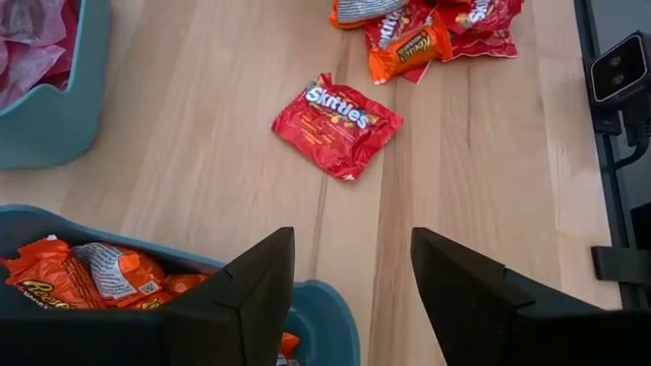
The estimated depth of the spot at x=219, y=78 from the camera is 29 cm.
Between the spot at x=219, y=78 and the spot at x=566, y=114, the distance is 31 cm.
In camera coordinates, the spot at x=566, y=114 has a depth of 30 cm.
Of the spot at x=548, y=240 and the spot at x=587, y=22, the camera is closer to the spot at x=548, y=240.
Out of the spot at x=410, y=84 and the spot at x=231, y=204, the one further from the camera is the spot at x=410, y=84.
